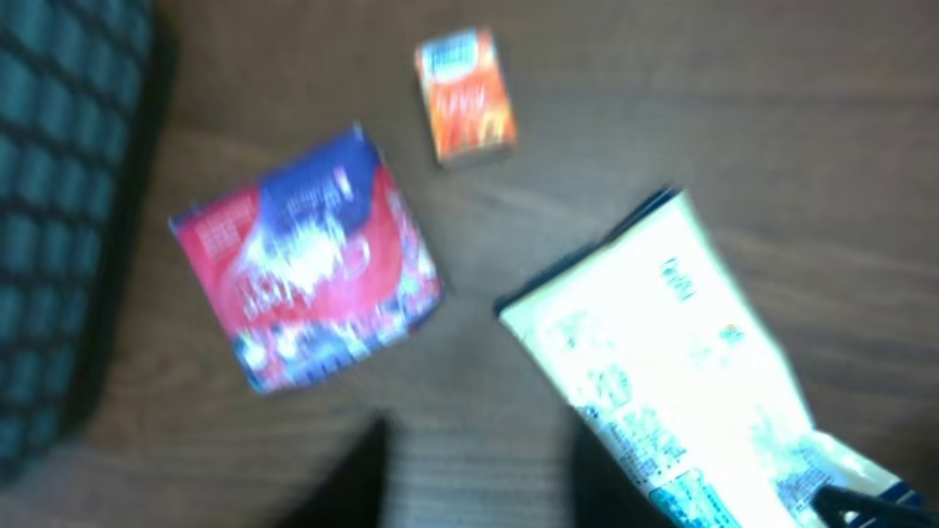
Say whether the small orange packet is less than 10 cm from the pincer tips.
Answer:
No
